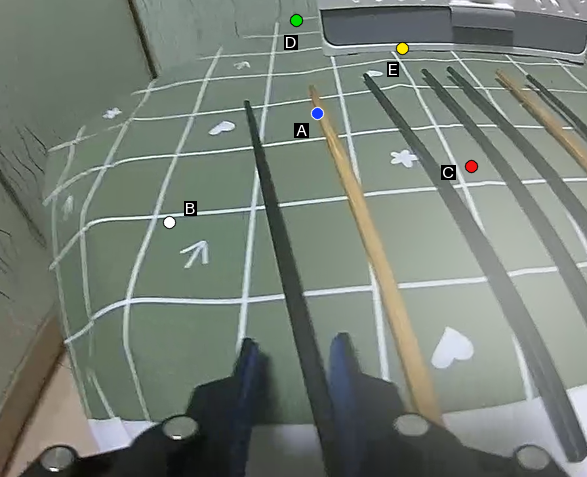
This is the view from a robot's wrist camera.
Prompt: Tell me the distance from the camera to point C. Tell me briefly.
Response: The depth of point C is 18.2 centimeters.

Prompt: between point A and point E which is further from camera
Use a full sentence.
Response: Of point A and point E, the more remote from the camera is point E.

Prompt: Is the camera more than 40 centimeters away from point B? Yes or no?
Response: No.

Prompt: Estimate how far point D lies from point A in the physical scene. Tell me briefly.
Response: From point A to point D it is 22.5 centimeters.

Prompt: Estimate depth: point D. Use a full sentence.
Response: In camera coordinates, point D has a depth of 38.9 centimeters.

